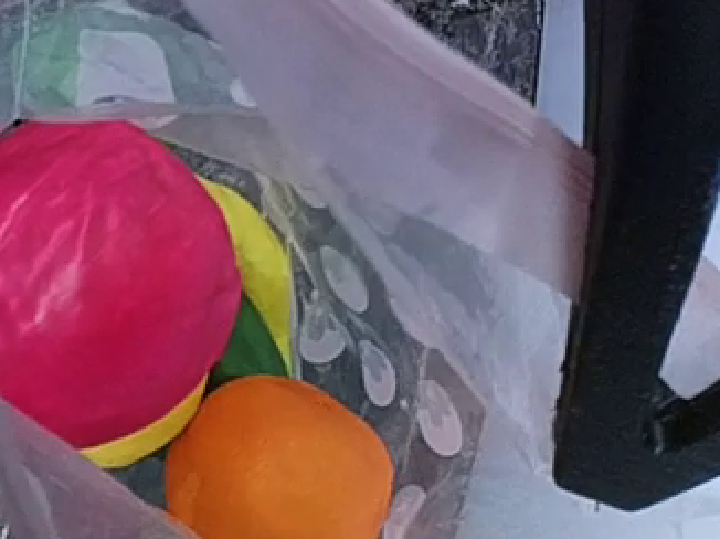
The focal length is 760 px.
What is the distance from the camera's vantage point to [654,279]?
7.2 centimetres

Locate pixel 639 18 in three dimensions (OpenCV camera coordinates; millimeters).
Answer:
(22, -18, 53)

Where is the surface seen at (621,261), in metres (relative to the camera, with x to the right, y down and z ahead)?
(0.026, 0.000, 0.072)

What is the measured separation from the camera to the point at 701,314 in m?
0.085

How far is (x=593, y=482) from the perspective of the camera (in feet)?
0.325

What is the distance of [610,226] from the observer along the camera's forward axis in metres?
0.069

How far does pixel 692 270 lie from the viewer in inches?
2.80

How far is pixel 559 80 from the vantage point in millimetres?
670

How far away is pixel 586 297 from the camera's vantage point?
79 millimetres

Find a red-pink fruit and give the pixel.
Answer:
[98, 277]

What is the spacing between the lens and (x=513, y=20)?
0.630 meters
